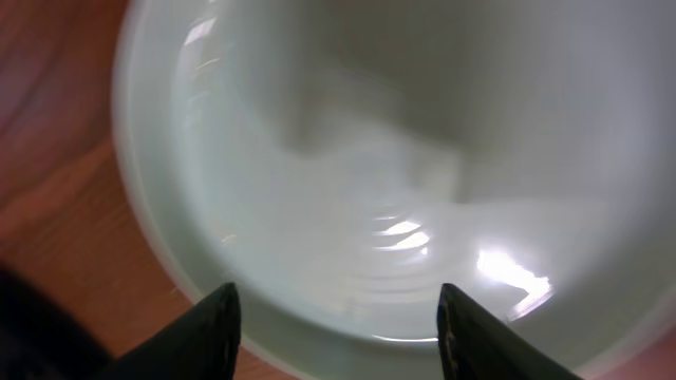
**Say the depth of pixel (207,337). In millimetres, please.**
I'd say 72 mm.

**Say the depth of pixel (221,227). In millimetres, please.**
I'd say 160 mm.

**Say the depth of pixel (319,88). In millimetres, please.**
I'd say 128 mm.

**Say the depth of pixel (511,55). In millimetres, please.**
I'd say 109 mm.

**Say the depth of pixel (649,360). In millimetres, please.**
I'd say 141 mm.

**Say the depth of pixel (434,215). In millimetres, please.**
I'd say 136 mm.

